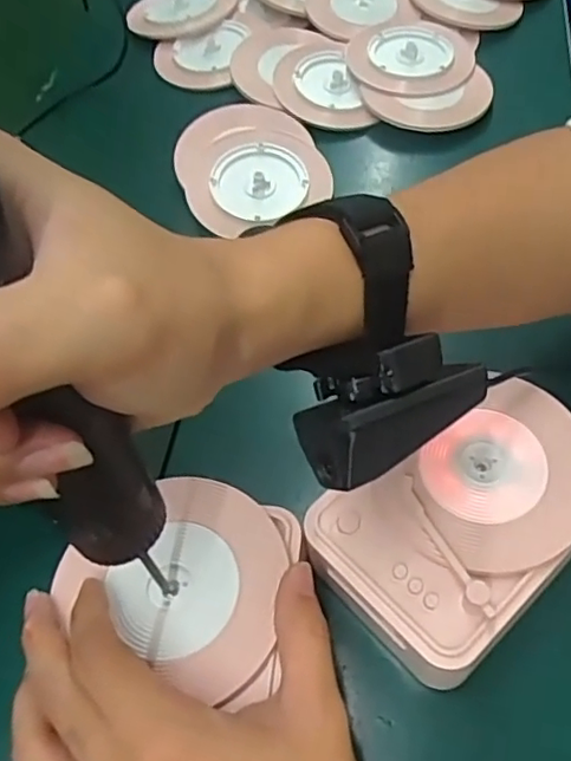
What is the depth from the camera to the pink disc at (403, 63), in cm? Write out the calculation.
Edges: (348, 67), (475, 54)
Real span across the line of sight: about 10.4 cm
Span in the image = sqrt((475 - 348)^2 + (67 - 54)^2) = 128 px
Focal length: about 710 px
Distance = focal length * real span / span in the image = 710 * 10.4 / 128 = 57.7 cm
